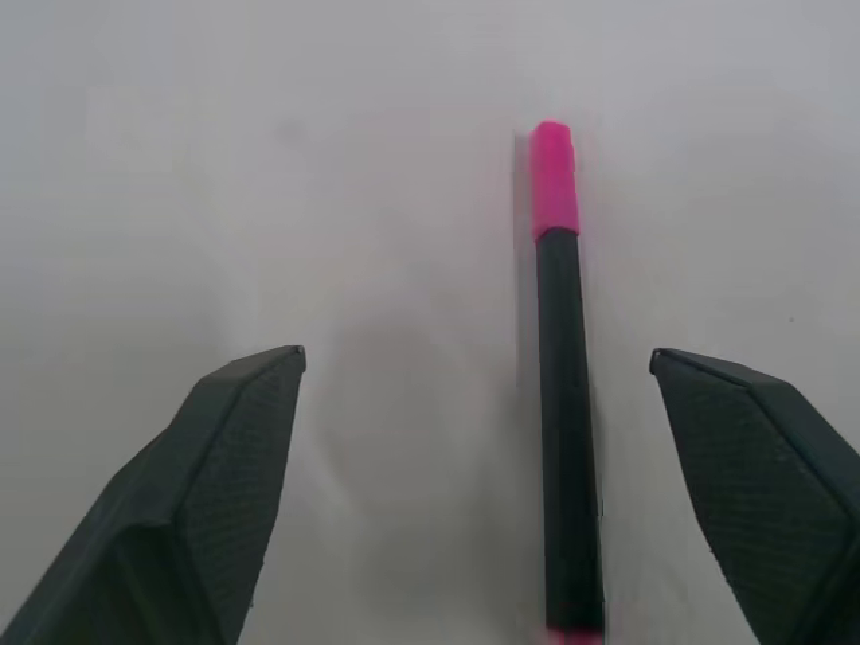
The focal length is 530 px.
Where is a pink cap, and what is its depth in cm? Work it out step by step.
Location: (551, 179)
Endpoints: (531, 180), (574, 178)
Apparent size = √((574 - 531)² + (180 - 178)²) = 43 px
True size ≈ 1.1 cm
Distance from the camera = focal length · true size / apparent size = 530 · 1.1 / 43 = 13.6 cm
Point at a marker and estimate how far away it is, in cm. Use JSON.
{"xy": [566, 417], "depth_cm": 11.3}
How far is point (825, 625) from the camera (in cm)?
6.1
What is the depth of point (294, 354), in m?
0.095
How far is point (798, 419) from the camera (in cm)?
6.6
